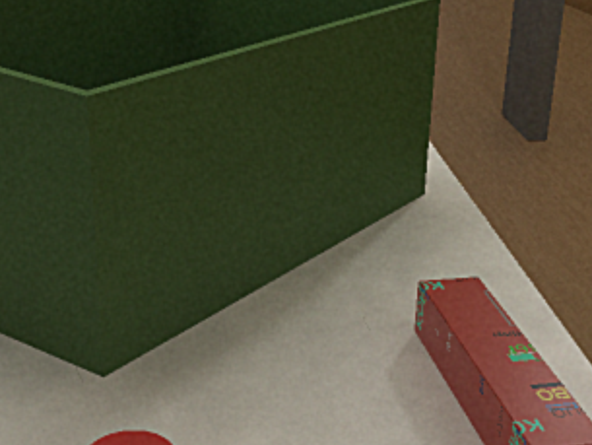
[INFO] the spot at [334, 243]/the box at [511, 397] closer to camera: The box at [511, 397].
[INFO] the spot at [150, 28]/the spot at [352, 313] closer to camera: The spot at [352, 313].
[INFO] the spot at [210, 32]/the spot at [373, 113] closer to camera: The spot at [373, 113].
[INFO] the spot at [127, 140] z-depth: 61.2 centimetres.
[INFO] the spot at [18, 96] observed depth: 61.1 centimetres.
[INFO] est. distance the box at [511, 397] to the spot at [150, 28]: 54.6 centimetres.
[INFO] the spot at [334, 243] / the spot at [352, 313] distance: 11.1 centimetres.
